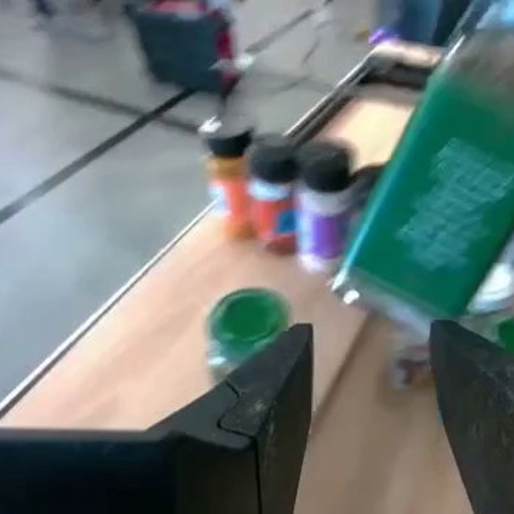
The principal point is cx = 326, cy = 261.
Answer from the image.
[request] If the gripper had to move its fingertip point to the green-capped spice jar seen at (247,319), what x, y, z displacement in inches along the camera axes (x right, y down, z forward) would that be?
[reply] (-2.0, 0.5, 5.4)
